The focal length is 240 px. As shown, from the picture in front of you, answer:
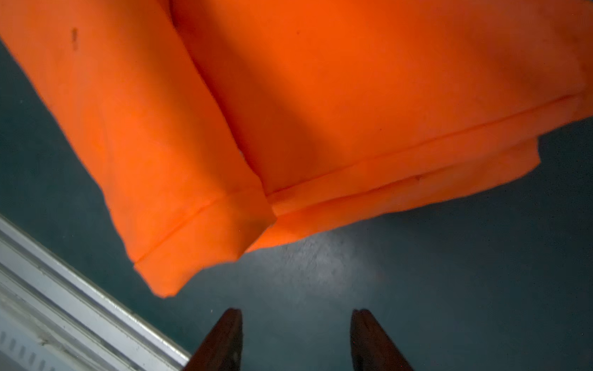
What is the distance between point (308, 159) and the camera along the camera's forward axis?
127mm

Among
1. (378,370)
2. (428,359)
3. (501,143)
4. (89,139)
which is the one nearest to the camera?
(378,370)

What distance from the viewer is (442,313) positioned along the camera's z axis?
0.152 metres

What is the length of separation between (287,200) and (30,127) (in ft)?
0.676

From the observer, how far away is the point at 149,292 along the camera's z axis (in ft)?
0.600

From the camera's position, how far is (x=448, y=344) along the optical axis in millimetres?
156

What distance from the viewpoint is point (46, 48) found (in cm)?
9.4

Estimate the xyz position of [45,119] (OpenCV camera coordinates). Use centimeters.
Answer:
(-18.5, -4.5, 16.6)

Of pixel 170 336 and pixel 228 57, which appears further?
pixel 170 336

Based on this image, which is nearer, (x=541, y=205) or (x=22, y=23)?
(x=22, y=23)

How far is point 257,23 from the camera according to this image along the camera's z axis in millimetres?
118

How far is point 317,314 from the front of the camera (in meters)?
0.165

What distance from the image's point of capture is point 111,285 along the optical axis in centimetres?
18.7

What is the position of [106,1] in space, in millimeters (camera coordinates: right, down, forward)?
(-71, -64, 86)

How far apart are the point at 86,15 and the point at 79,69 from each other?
18 mm

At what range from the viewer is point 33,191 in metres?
0.180

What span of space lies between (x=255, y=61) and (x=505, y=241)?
166mm

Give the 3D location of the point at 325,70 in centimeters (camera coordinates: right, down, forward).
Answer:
(1.4, -5.3, 12.1)

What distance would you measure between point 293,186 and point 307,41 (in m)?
0.067

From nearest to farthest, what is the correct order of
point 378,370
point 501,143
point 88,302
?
point 378,370
point 501,143
point 88,302

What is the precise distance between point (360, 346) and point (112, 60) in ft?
0.446

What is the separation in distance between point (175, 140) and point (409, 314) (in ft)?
0.543

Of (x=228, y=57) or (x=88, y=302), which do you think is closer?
(x=228, y=57)
